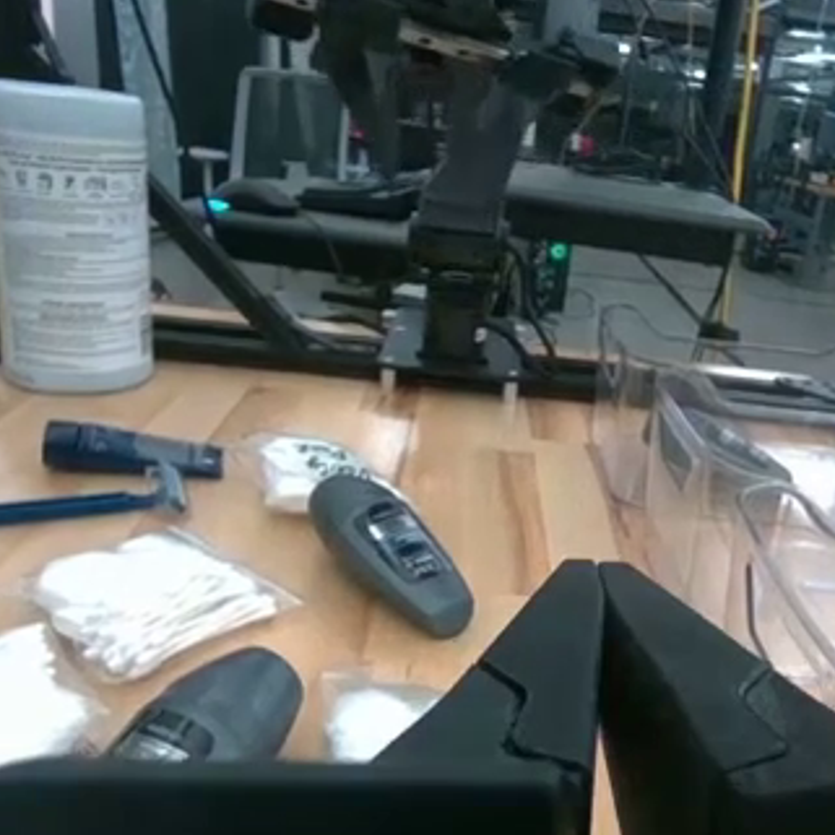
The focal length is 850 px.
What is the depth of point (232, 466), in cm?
54.5
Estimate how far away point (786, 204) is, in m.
5.64
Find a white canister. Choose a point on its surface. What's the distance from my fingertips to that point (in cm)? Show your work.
Where the fingertips would meet: pixel (610, 591), depth: about 10.9 cm
White canister: pixel (63, 141), depth: about 55.9 cm
Ahead = object depth - fingertip depth = 55.9 - 10.9 = 45.0 cm
Right of the fingertips: about -32.1 cm
Down from the fingertips: about -22.3 cm
Distance = sqrt(ahead^2 + right^2 + down^2) = sqrt(45.0^2 + (-32.1)^2 + (-22.3)^2) = 59.6 cm
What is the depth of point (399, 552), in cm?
41.2
